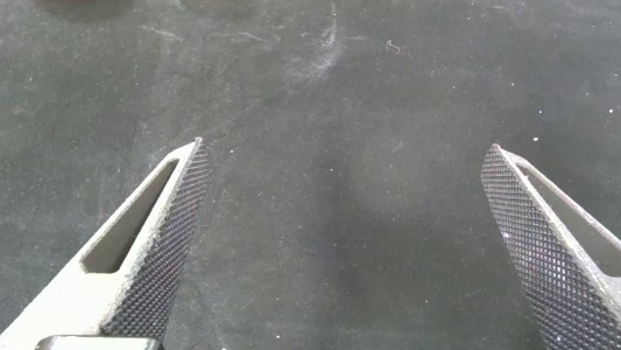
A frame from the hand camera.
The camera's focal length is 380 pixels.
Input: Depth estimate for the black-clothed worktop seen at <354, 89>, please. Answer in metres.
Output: 0.227 metres
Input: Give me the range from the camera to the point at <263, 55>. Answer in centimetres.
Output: 23.8 centimetres
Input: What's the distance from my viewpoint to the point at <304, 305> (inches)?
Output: 7.2 inches
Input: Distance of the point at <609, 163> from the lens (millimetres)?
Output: 206 millimetres
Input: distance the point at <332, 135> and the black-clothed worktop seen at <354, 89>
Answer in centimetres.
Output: 3.4 centimetres
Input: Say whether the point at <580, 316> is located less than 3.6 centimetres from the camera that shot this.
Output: No
